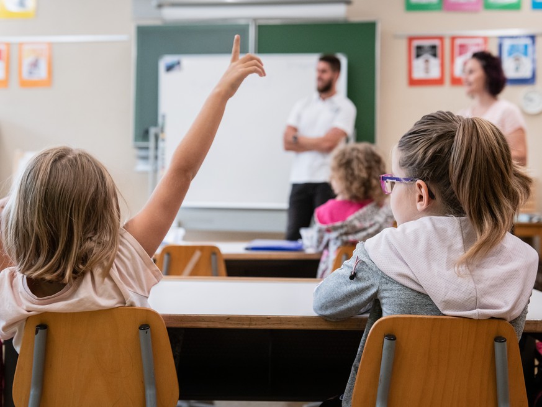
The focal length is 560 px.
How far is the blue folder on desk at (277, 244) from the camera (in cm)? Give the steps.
Edge pixels: (246, 245), (303, 246)
Physical span: about 26.3 cm
Span in the image = sqrt((303 - 246)^2 + (246 - 245)^2) = 57 px
Distance = focal length * physical span / span in the image = 560 * 26.3 / 57 = 258.4 cm
